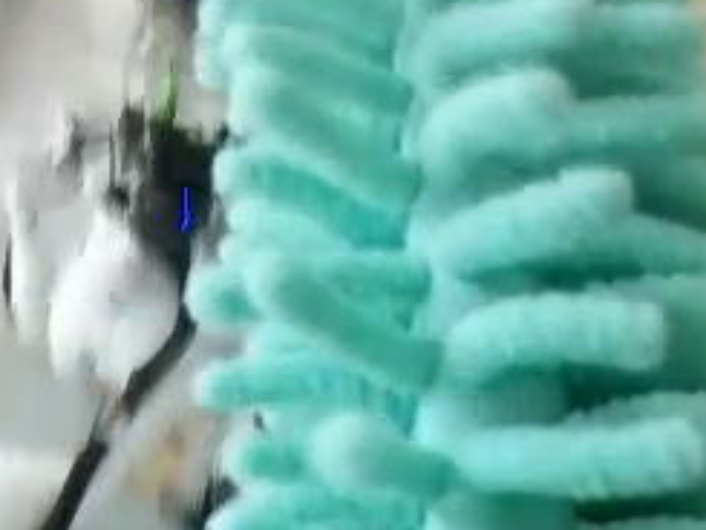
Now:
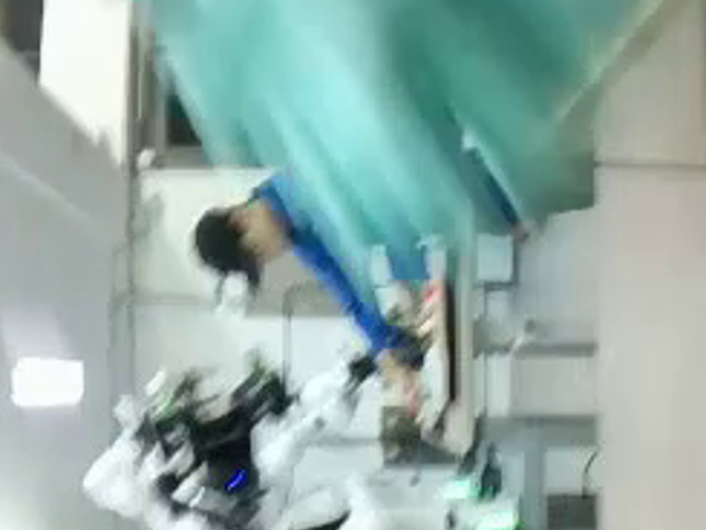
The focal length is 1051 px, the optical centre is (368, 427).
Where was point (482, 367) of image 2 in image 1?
hidden
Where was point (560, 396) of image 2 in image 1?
hidden
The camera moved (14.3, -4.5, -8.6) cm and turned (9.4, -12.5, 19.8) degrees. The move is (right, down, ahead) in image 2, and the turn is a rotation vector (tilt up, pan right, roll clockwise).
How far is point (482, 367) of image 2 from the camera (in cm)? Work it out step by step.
In image 1: hidden, so can't triangulate
Estimated depth ≈ 242.8 cm
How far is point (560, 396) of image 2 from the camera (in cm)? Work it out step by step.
In image 1: hidden, so can't triangulate
Estimated depth ≈ 244.6 cm
